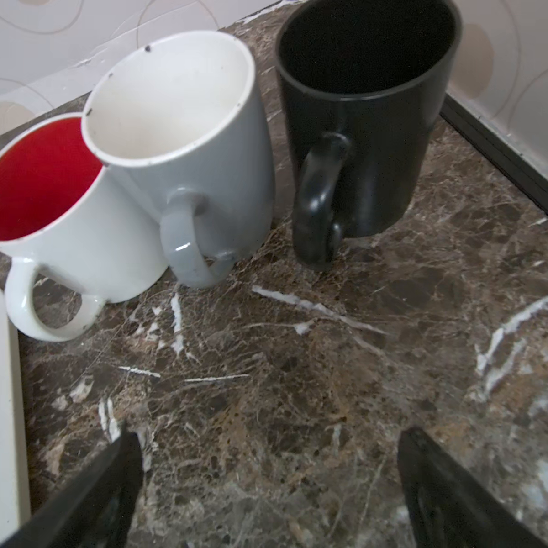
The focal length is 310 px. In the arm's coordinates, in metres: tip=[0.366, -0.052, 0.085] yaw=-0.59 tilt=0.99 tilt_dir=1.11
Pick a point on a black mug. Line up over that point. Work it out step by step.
Black mug: at (365, 119)
Where the gripper would land: (296, 449)
Offset right in the image ~ 0.044 m
Offset up in the image ~ 0.110 m
Image right, in the arm's axes = (cos(yaw), sin(yaw)) = (cos(-0.59), sin(-0.59)) = (0.831, -0.556)
Image up, in the arm's axes = (-sin(yaw), cos(yaw)) = (0.556, 0.831)
Move = offset right * image right + offset up * image up = 0.044 * (0.831, -0.556) + 0.110 * (0.556, 0.831) = (0.098, 0.067) m
Target = tip + move = (0.366, -0.052) + (0.098, 0.067) = (0.464, 0.015) m
Distance to move = sqrt(0.098**2 + 0.067**2) = 0.119 m
Lined up to begin with (within 0.02 m)? 0.119 >= 0.02, so no
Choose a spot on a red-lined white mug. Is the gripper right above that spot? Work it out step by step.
Red-lined white mug: at (61, 223)
Where the gripper would land: (296, 449)
Offset right in the image ~ -0.096 m
Offset up in the image ~ 0.086 m
Image right, in the arm's axes = (cos(yaw), sin(yaw)) = (cos(-0.59), sin(-0.59)) = (0.831, -0.556)
Image up, in the arm's axes = (-sin(yaw), cos(yaw)) = (0.556, 0.831)
Move = offset right * image right + offset up * image up = -0.096 * (0.831, -0.556) + 0.086 * (0.556, 0.831) = (-0.032, 0.125) m
Target = tip + move = (0.366, -0.052) + (-0.032, 0.125) = (0.334, 0.073) m
Distance to move = sqrt((-0.032)**2 + 0.125**2) = 0.129 m
Lined up (within 0.02 m)? 0.129 >= 0.02, so no
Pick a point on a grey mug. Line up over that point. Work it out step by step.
Grey mug: at (195, 156)
Where the gripper would land: (296, 449)
Offset right in the image ~ -0.023 m
Offset up in the image ~ 0.092 m
Image right, in the arm's axes = (cos(yaw), sin(yaw)) = (cos(-0.59), sin(-0.59)) = (0.831, -0.556)
Image up, in the arm's axes = (-sin(yaw), cos(yaw)) = (0.556, 0.831)
Move = offset right * image right + offset up * image up = -0.023 * (0.831, -0.556) + 0.092 * (0.556, 0.831) = (0.032, 0.089) m
Target = tip + move = (0.366, -0.052) + (0.032, 0.089) = (0.398, 0.037) m
Distance to move = sqrt(0.032**2 + 0.089**2) = 0.095 m
Lined up to begin with (within 0.02 m)? 0.095 >= 0.02, so no
